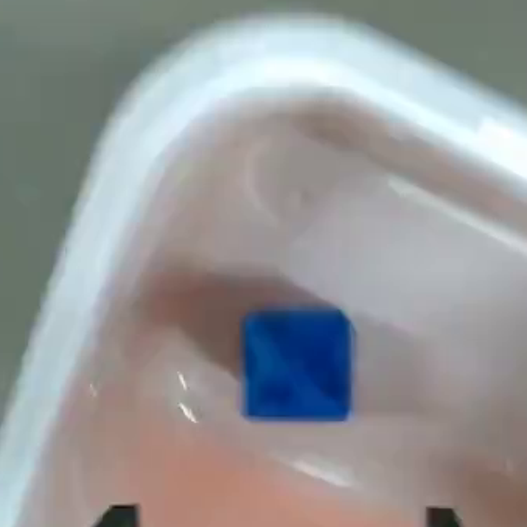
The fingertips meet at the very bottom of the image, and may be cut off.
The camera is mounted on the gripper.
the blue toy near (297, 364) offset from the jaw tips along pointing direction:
155 mm.
